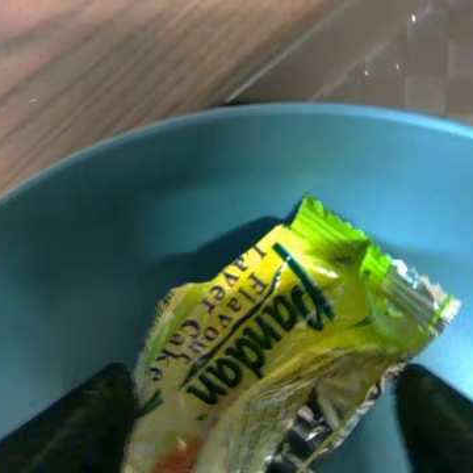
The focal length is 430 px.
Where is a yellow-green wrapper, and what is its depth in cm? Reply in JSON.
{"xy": [281, 339], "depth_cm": 9.0}
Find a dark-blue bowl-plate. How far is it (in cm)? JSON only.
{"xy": [21, 308], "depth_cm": 10.4}
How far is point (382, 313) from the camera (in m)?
0.09
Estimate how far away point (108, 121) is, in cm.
14.9
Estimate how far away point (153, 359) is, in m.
0.09
